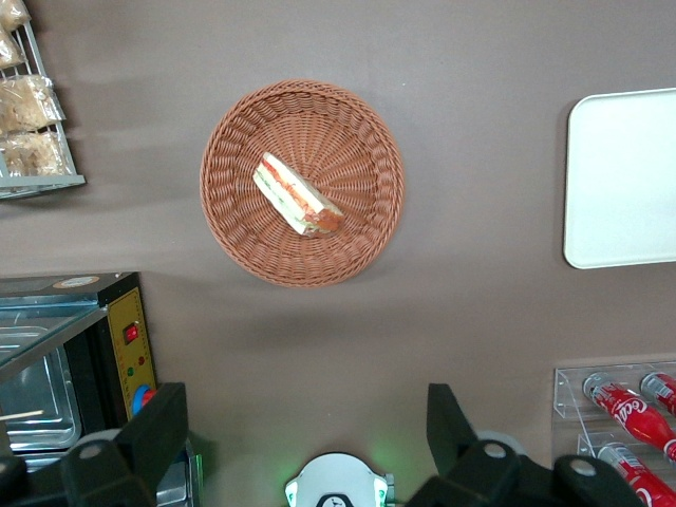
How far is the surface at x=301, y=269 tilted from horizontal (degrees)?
47
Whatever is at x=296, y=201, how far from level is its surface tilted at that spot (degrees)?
42
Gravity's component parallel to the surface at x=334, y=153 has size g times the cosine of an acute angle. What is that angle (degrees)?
88
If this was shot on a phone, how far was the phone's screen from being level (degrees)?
12
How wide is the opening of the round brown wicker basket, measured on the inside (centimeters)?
28
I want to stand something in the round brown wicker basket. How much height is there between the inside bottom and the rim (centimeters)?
4
